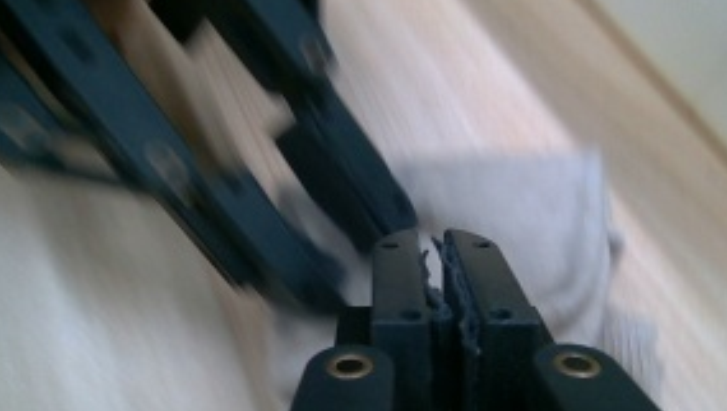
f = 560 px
What's the depth to pixel (455, 39)?
Options: 195 millimeters | 642 millimeters | 354 millimeters
195 millimeters

Camera distance of pixel (718, 315)?
Options: 145 millimeters | 76 millimeters
145 millimeters

How far is pixel (21, 90) from where the picture was taken?
Options: 868 millimeters | 198 millimeters | 415 millimeters | 95 millimeters
95 millimeters

Tell me how far into the scene pixel (712, 34) sits, measured from the camera.
Options: 302 millimeters | 84 millimeters | 160 millimeters
160 millimeters

Depth difference? pixel (549, 26) vs. pixel (674, 353).
Options: 61 millimeters | 121 millimeters
61 millimeters

What distance is pixel (228, 389) from the camera at?
Options: 132 millimeters | 191 millimeters
132 millimeters

